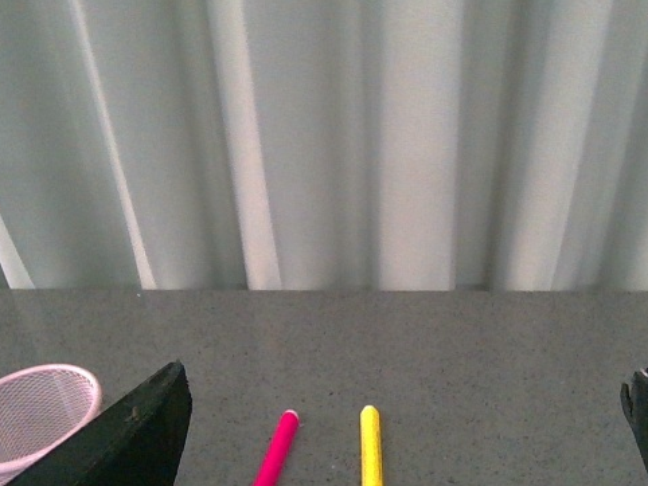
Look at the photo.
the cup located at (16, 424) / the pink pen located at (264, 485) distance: 179 millimeters
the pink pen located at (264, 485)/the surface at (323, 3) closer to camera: The pink pen located at (264, 485)
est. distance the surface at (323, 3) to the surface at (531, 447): 443 millimeters
